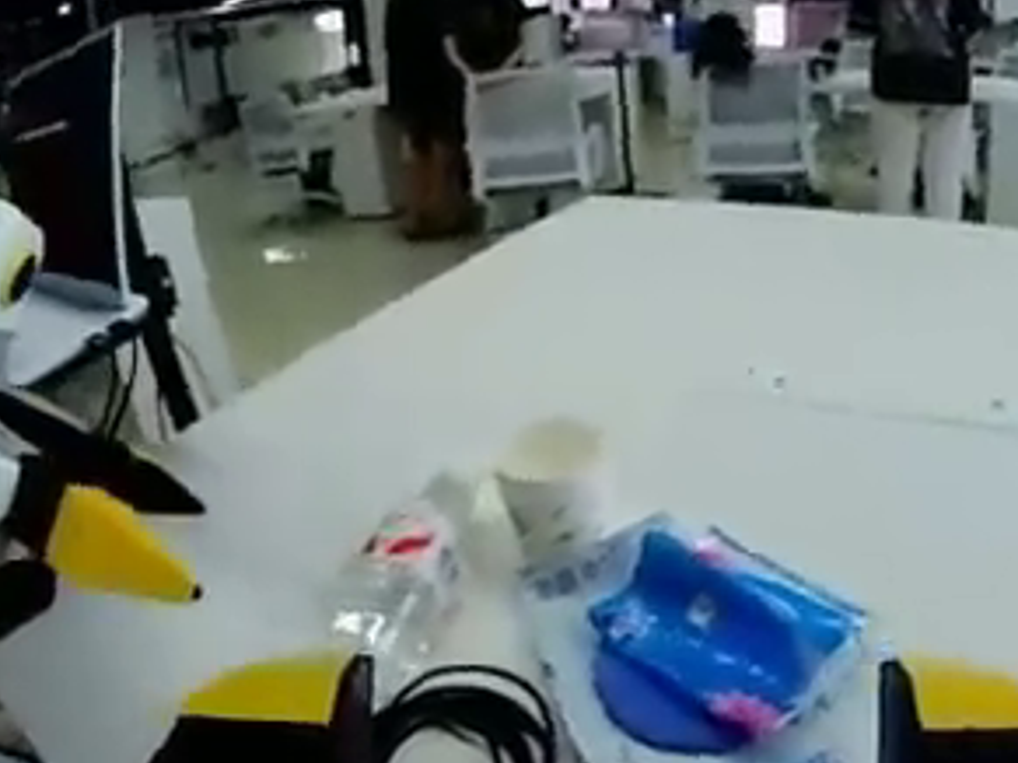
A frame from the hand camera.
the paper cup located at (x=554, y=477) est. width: 6.4 centimetres.
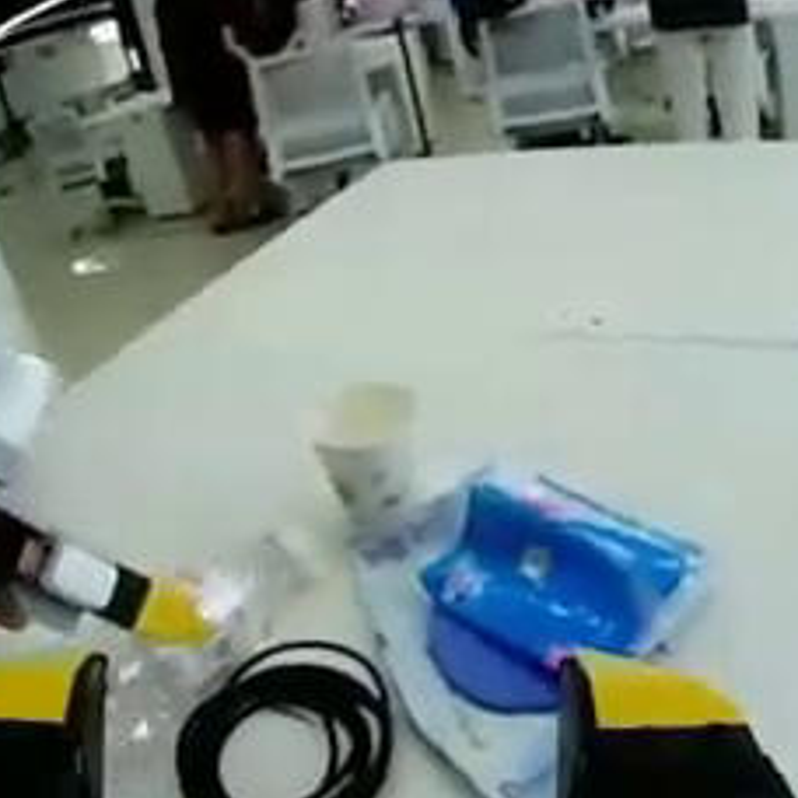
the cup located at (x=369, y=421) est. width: 5.2 centimetres.
